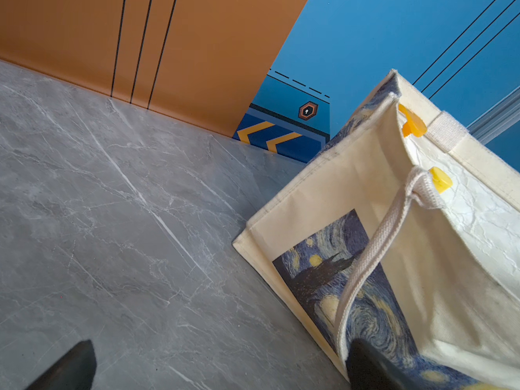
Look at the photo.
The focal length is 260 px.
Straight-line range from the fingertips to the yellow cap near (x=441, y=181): 32.3cm.
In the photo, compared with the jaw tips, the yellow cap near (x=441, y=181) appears higher.
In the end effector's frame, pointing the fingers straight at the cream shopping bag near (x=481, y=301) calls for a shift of 17.0cm right and 4.4cm down.
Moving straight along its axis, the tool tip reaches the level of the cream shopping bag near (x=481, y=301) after 6.6cm.
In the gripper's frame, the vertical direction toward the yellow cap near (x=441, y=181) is down.
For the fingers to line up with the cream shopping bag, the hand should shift 17.0cm right.
